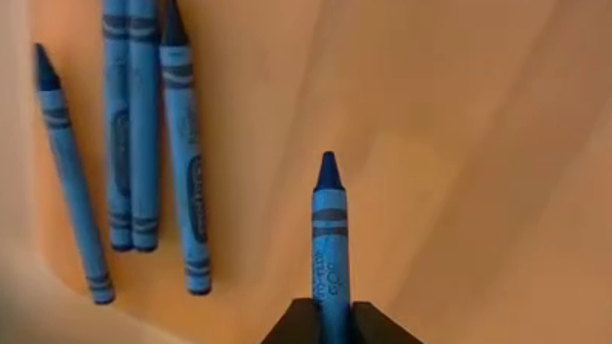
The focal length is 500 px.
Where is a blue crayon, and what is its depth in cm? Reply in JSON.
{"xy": [50, 91], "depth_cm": 15.1}
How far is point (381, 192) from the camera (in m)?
0.139
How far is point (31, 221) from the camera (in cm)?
18.7
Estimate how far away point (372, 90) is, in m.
0.127
